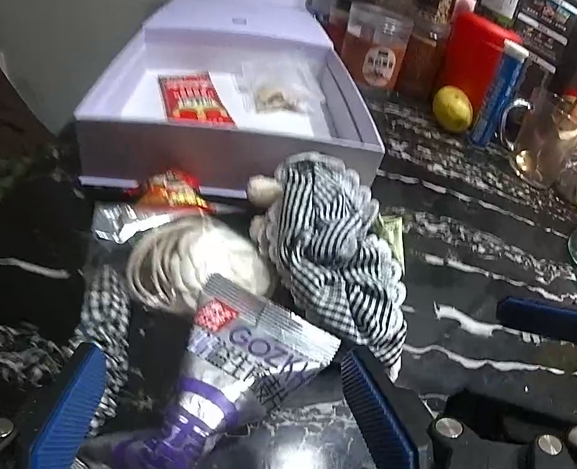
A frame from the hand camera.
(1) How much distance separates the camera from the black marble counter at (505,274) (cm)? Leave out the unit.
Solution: 29.8
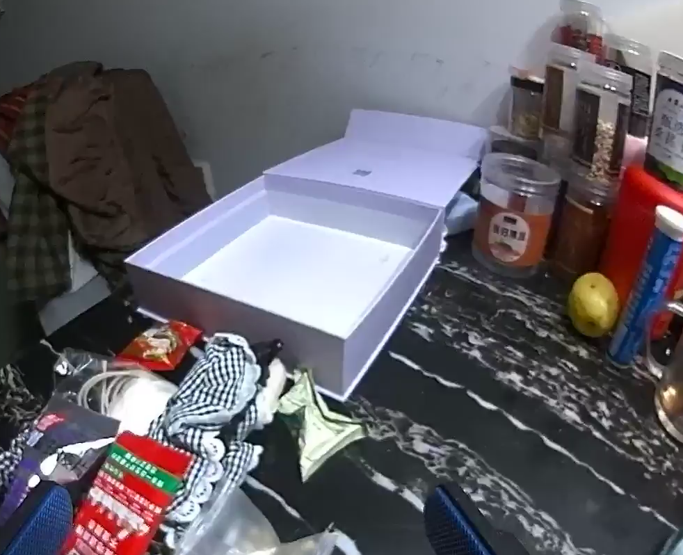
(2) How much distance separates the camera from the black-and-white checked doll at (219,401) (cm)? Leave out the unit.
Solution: 22.5
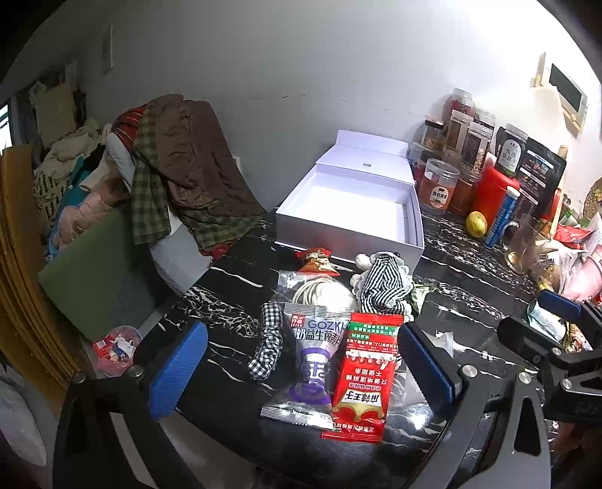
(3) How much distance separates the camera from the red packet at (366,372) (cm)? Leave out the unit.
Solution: 19.5
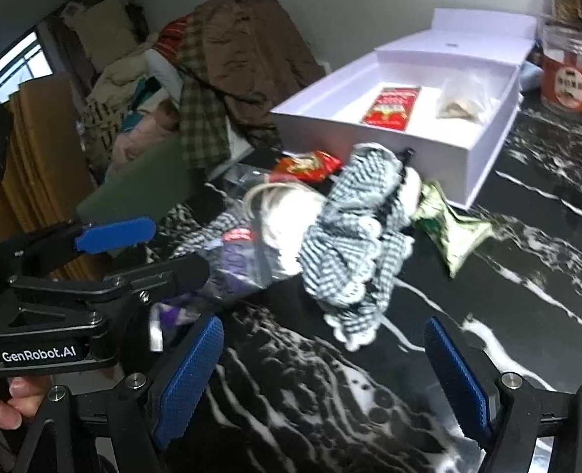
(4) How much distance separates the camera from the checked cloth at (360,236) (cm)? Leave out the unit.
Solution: 16.9
